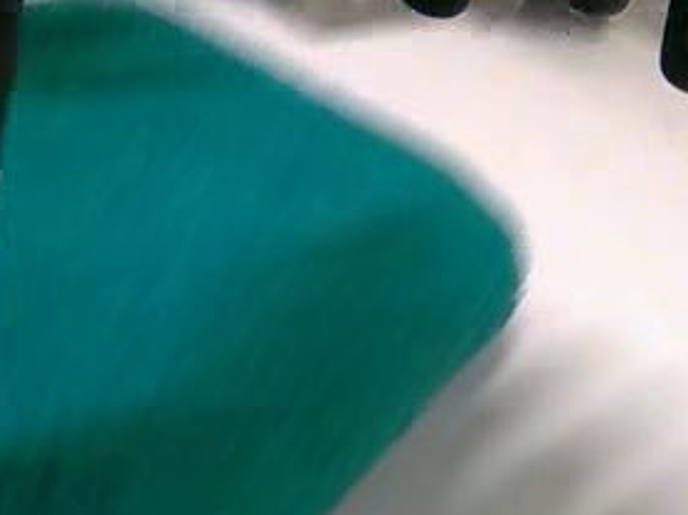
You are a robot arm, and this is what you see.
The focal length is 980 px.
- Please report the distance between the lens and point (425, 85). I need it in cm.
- That's 45 centimeters.
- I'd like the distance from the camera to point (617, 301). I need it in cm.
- Point (617, 301) sits about 32 centimeters away.
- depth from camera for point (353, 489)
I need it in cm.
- 21 centimeters.
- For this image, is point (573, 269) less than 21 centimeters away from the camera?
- No.
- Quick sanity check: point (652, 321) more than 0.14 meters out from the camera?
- Yes.
